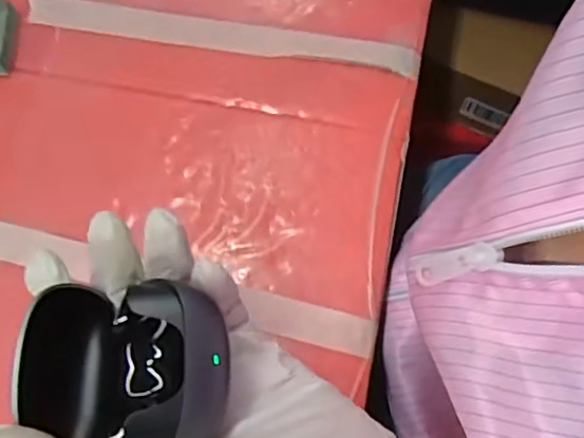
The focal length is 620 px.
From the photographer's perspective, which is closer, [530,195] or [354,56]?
[530,195]

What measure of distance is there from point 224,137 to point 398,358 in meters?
0.153

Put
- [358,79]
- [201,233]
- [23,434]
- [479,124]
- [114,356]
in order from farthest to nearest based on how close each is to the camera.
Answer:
1. [479,124]
2. [358,79]
3. [201,233]
4. [114,356]
5. [23,434]

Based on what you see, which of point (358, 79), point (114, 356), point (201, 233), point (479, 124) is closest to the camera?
point (114, 356)

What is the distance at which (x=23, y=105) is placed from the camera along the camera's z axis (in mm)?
349

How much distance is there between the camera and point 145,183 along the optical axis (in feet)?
1.091

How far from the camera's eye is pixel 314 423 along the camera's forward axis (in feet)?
0.641

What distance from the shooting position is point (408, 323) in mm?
333

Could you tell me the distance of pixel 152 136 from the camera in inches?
13.42

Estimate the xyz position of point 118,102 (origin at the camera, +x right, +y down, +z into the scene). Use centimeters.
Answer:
(-9.4, -6.3, 34.9)

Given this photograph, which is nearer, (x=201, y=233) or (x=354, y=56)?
(x=201, y=233)

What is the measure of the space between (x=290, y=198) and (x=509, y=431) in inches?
6.82

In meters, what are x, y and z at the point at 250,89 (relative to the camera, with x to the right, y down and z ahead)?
(-0.022, -0.071, 0.351)

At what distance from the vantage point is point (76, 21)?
14.43 inches

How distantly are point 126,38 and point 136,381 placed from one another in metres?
0.232

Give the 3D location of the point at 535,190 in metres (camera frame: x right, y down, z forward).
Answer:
(0.080, -0.009, 0.201)

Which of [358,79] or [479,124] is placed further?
[479,124]

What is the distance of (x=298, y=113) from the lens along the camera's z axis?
0.347 metres

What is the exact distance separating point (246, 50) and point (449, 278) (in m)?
0.199

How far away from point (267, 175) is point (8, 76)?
15.3 centimetres

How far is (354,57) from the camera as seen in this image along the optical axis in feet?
1.177

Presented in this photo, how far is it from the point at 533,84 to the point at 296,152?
6.21 inches

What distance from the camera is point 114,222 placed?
204mm
